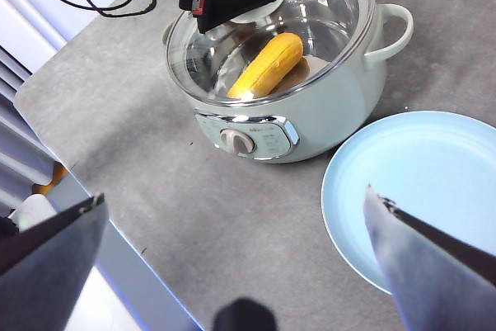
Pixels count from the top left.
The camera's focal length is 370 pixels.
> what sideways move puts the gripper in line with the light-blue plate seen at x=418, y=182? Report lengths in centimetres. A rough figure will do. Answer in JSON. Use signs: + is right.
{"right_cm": 19}
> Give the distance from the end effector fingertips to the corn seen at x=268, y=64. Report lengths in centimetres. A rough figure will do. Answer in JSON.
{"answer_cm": 34}
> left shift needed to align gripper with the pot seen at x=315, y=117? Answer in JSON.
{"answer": false}
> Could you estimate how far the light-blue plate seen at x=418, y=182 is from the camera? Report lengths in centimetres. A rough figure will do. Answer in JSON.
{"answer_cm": 39}
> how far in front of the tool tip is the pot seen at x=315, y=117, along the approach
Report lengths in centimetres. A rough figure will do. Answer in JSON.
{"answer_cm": 25}
